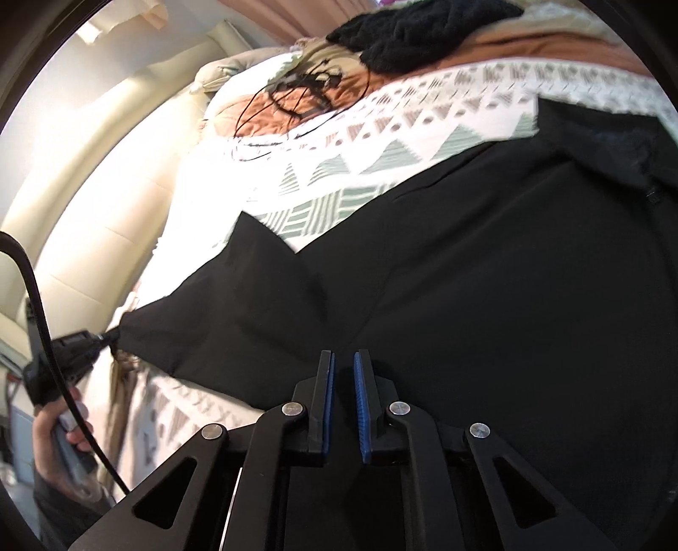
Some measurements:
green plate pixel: No green plate in this image.
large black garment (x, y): (x=487, y=262)
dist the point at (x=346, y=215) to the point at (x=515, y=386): 18.2 cm.
